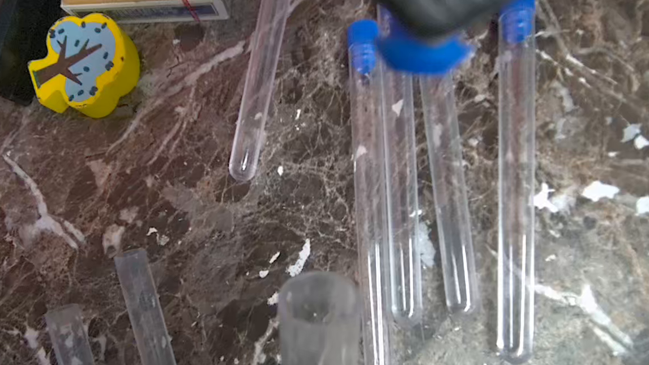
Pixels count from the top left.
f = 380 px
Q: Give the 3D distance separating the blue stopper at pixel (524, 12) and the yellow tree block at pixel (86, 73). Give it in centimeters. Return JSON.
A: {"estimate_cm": 21.8}
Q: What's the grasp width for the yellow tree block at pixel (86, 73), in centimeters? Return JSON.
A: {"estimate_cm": 4.9}
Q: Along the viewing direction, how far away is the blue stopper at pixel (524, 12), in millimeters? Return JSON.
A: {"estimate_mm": 175}
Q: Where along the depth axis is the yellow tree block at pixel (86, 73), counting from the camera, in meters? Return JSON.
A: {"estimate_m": 0.201}
